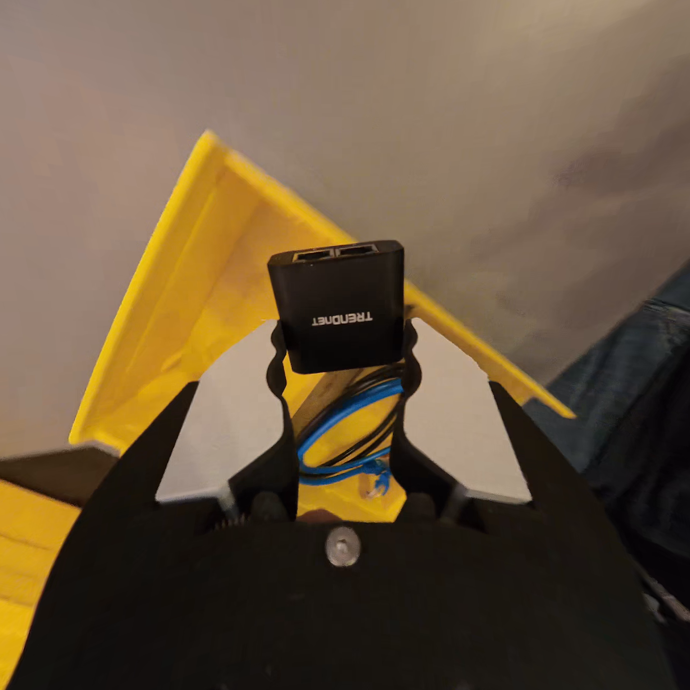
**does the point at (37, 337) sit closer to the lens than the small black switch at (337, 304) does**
No

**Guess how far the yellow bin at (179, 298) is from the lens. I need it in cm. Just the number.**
21.1

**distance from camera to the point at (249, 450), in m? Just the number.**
0.069

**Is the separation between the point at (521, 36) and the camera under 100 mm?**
No

